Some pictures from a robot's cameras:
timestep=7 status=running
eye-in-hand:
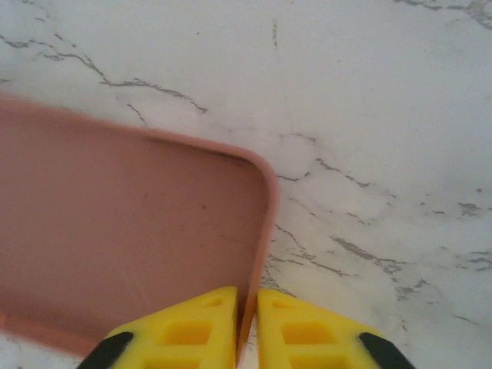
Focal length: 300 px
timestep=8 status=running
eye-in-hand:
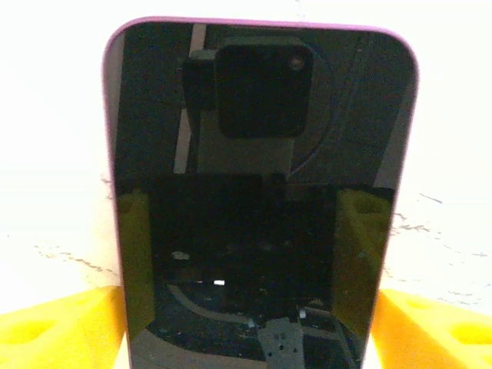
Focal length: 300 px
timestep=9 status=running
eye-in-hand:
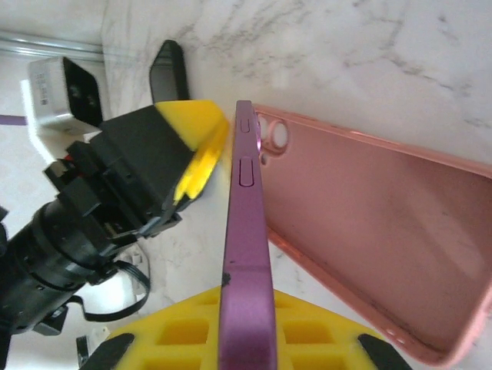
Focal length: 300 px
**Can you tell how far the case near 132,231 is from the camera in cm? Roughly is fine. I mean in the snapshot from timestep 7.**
Approximately 10 centimetres.

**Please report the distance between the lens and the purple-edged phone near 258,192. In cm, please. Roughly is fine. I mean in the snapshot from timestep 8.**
I'd estimate 8 centimetres.

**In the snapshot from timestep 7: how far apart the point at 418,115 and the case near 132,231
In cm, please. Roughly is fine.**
Somewhere around 9 centimetres.

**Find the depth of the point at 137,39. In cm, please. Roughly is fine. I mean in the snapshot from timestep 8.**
The point at 137,39 sits about 7 centimetres away.

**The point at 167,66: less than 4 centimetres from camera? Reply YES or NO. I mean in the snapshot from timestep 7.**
NO

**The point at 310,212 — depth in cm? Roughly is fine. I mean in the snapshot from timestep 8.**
Looks like 9 centimetres.

